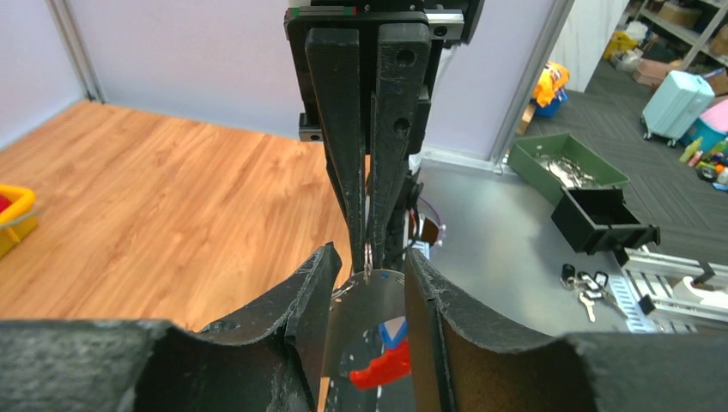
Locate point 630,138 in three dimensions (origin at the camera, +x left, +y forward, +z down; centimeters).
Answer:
(-220.0, 311.1, -60.1)

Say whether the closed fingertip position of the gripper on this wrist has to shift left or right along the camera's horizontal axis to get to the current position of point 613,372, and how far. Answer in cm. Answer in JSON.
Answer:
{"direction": "right", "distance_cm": 2.3}

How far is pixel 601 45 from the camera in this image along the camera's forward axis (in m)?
3.45

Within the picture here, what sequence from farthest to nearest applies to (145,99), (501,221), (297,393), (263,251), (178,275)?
(145,99)
(501,221)
(263,251)
(178,275)
(297,393)

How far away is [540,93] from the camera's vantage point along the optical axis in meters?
2.98

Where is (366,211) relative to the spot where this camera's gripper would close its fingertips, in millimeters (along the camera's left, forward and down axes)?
(1, 43, -16)

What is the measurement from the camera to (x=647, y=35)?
15.686ft

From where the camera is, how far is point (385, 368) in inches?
8.57

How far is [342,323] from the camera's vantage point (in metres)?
0.20

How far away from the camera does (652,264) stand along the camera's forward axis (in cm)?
70.8

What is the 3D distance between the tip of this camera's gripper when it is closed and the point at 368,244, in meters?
0.04

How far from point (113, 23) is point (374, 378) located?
97.7cm

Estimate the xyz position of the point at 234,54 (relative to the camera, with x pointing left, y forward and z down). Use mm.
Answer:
(307, 834, -351)

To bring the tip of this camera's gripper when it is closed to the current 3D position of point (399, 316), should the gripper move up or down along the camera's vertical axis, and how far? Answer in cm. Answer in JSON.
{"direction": "down", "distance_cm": 4.1}

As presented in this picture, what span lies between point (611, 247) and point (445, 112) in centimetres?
44.8

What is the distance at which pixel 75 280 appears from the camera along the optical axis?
53.2 cm

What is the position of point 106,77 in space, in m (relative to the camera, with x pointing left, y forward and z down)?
(0.655, 0.908, -0.326)

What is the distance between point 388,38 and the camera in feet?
0.49

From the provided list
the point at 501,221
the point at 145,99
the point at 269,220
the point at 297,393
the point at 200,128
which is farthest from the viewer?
the point at 145,99

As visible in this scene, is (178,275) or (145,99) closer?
(178,275)

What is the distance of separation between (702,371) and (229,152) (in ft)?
2.81

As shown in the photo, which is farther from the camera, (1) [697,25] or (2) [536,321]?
(1) [697,25]

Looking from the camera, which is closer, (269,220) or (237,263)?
(237,263)

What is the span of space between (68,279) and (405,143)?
1.939ft

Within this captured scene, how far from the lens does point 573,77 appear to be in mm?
3667

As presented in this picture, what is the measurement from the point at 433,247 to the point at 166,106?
76.5cm

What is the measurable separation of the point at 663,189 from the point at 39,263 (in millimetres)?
3270
